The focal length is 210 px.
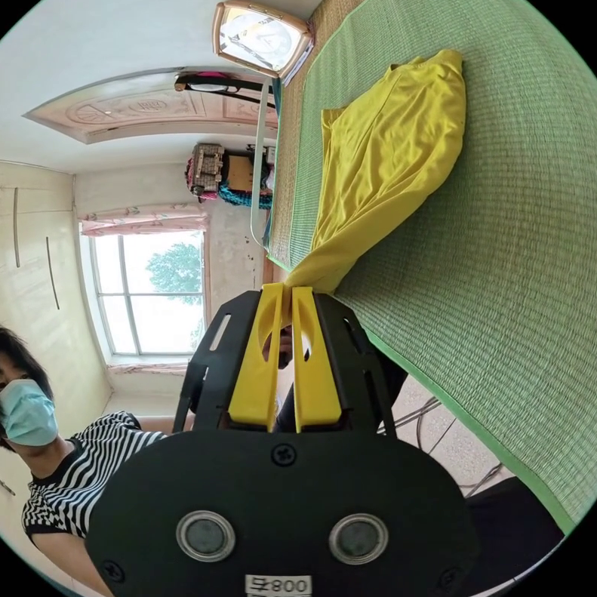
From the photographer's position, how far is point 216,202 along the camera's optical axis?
2.494 metres

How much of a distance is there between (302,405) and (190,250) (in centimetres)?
319.0

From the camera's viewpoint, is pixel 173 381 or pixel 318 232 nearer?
pixel 318 232

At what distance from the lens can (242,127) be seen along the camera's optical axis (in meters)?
1.482

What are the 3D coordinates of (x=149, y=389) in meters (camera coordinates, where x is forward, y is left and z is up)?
(3.082, 2.677, -1.670)

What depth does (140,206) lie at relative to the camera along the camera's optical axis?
2.170m

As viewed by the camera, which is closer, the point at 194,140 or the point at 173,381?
the point at 194,140

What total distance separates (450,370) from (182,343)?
12.755 ft

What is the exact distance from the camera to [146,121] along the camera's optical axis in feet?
3.595

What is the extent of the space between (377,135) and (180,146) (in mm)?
2341

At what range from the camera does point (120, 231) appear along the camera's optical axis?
215.6 cm

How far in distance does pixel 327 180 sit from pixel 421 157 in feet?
0.775

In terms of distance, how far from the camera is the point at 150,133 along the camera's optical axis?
1241 mm

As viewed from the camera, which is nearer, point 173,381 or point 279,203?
point 279,203

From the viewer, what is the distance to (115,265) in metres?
2.497

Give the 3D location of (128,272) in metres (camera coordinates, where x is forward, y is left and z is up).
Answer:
(2.582, 2.562, 0.371)

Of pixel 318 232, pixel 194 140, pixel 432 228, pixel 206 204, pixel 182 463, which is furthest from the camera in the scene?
pixel 206 204

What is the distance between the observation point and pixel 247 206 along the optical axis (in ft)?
8.678

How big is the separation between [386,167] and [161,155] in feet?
8.916

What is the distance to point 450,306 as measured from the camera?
200mm

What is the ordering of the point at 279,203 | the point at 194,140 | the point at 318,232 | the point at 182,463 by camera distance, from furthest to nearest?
the point at 194,140 > the point at 279,203 > the point at 318,232 > the point at 182,463

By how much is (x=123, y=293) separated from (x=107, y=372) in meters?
1.549

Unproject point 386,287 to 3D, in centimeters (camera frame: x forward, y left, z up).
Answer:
(28.9, -12.4, 1.4)
